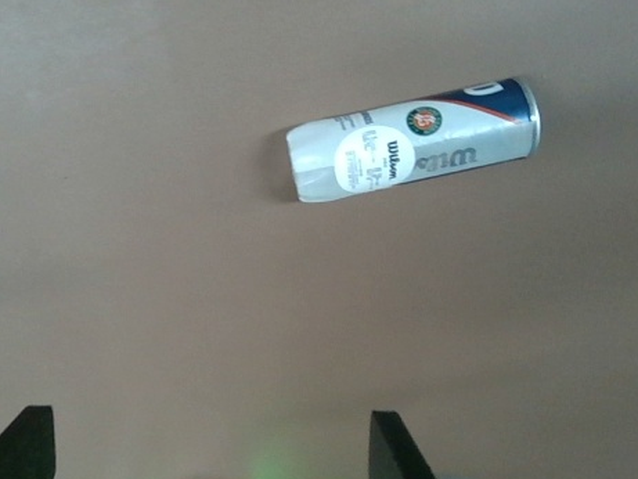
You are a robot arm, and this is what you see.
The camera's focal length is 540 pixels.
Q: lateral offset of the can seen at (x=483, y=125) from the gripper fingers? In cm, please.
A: 21 centimetres right
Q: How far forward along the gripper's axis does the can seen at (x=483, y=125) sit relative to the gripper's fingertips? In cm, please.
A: 30 centimetres
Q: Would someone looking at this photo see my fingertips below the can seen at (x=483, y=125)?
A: yes
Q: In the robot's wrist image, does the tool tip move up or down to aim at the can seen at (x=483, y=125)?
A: up
